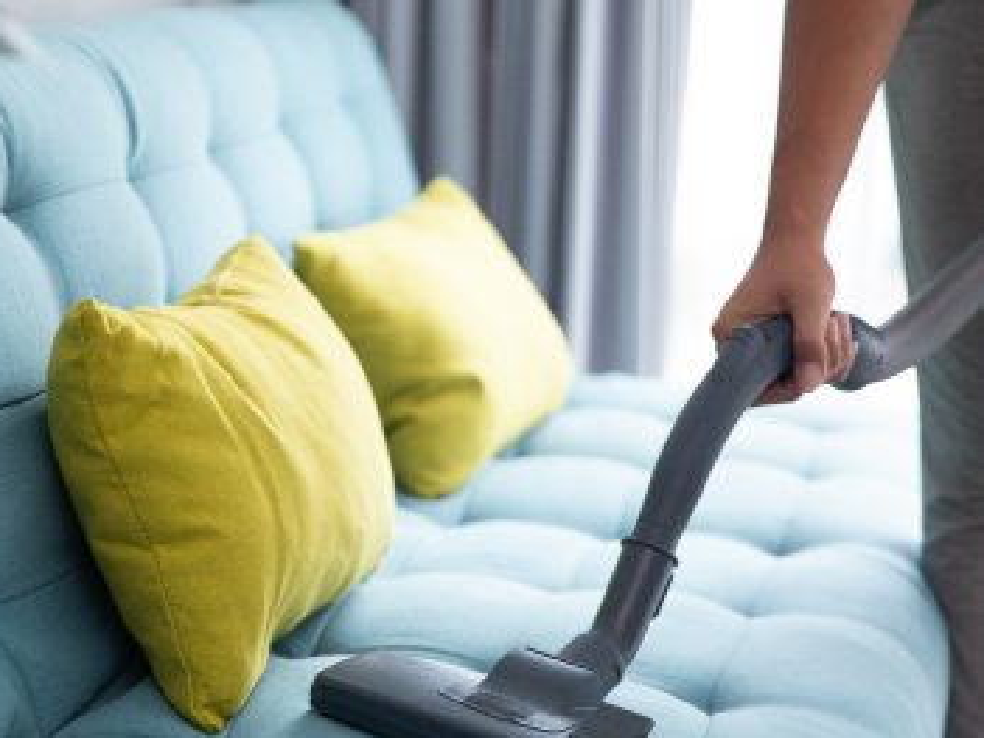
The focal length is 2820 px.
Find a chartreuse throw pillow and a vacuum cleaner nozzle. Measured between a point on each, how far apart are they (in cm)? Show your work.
Chartreuse throw pillow: pixel (222, 470), depth ~ 225.8 cm
Vacuum cleaner nozzle: pixel (520, 730), depth ~ 213.5 cm
Difference across the image ~ 30.4 cm
Depth difference = 225.8 - 213.5 = 12.3 cm
Total distance = sqrt(difference across the image**2 + depth difference**2) = sqrt(30.4**2 + 12.3**2) = 32.8 cm
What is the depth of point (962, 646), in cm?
267.0
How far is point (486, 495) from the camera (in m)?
2.88
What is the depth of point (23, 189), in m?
2.45
